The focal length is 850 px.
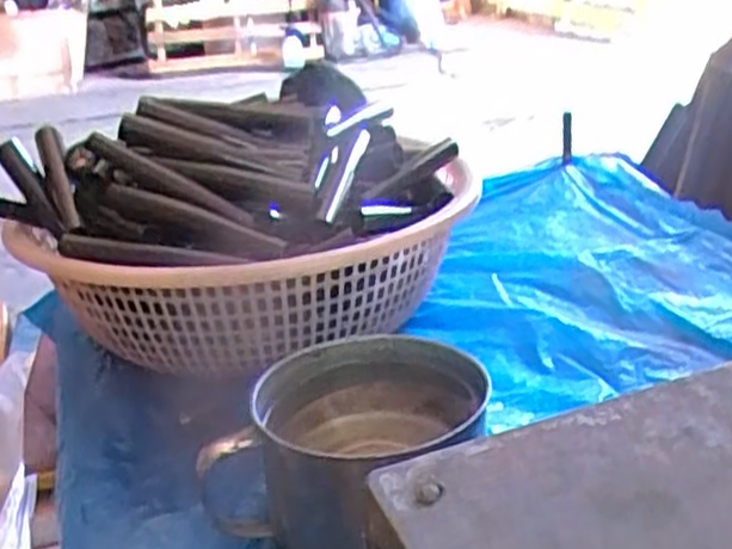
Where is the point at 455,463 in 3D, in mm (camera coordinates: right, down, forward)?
(34, 71, 320)

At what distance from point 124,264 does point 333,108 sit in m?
0.267

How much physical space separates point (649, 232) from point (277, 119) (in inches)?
15.89

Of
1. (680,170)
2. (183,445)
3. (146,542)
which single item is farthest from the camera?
(680,170)

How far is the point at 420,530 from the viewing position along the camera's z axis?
28.8cm

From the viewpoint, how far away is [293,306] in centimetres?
62.9

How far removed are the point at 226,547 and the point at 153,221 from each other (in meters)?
0.258

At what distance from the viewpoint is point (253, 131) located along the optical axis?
27.60 inches

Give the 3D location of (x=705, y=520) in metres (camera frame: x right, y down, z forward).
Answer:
(0.113, 0.082, 0.281)

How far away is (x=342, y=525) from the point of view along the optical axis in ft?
1.523

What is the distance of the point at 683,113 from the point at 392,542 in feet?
4.292

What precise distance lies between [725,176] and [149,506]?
3.753ft

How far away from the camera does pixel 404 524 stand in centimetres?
29.1

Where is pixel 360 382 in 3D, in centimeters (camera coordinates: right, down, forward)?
(-0.4, 7.1, 56.2)

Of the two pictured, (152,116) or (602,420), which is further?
(152,116)

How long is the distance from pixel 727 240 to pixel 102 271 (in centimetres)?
59.1

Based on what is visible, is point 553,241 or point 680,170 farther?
point 680,170

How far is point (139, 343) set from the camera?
2.216 feet

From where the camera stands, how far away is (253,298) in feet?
2.014

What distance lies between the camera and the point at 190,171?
65.1 cm

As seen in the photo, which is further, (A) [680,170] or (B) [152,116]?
(A) [680,170]

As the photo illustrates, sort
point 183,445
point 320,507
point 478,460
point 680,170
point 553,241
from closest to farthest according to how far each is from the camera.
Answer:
point 478,460 → point 320,507 → point 183,445 → point 553,241 → point 680,170

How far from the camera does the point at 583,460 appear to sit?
12.38 inches
